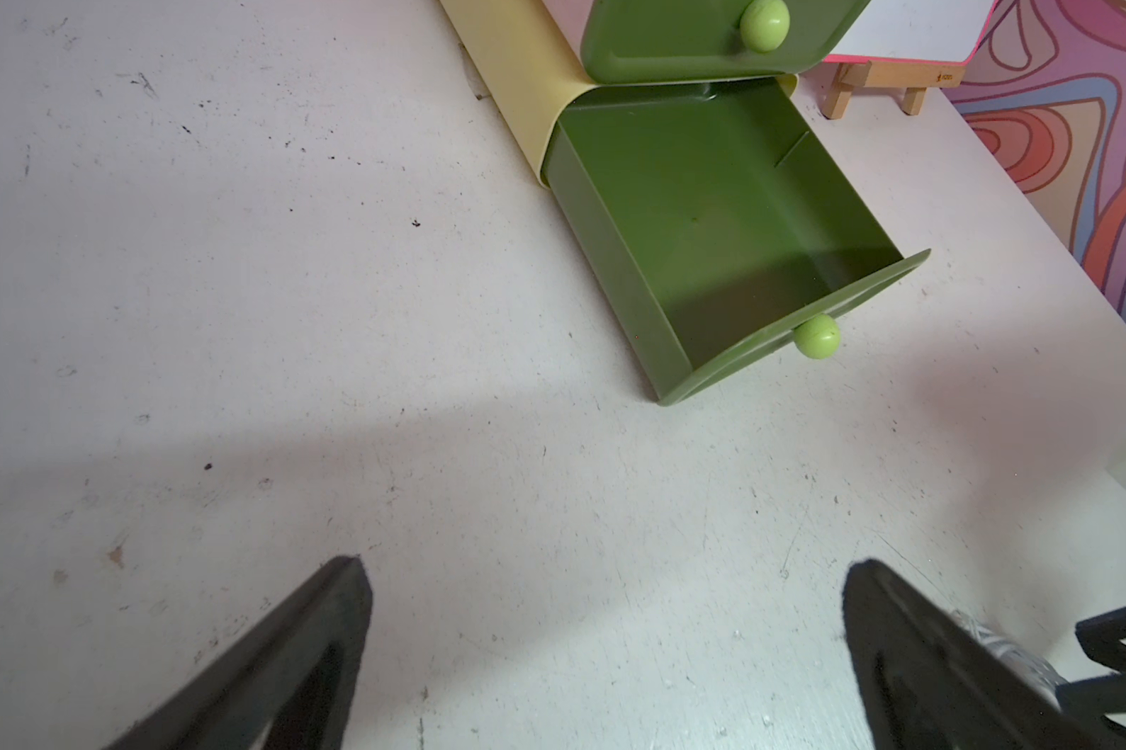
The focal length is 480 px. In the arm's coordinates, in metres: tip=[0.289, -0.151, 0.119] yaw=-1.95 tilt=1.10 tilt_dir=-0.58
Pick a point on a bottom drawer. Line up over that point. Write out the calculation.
Bottom drawer: pixel (621, 270)
Spot straight below the gripper: (512, 619)
Offset right in the image ≈ 0.026 m
Offset up in the image ≈ 0.132 m
Image right, in the arm's axes = (cos(yaw), sin(yaw)) = (cos(-1.95), sin(-1.95)) = (-0.370, -0.929)
Image up, in the arm's axes = (-sin(yaw), cos(yaw)) = (0.929, -0.370)
Move = offset right × image right + offset up × image up = 0.026 × (-0.370, -0.929) + 0.132 × (0.929, -0.370) = (0.113, -0.073) m
Target = tip + move = (0.289, -0.151) + (0.113, -0.073) = (0.402, -0.224) m
Distance to move = √(0.113² + (-0.073)²) = 0.135 m
Lined up before moving (within 0.02 m)? 0.135 ≥ 0.02, so no
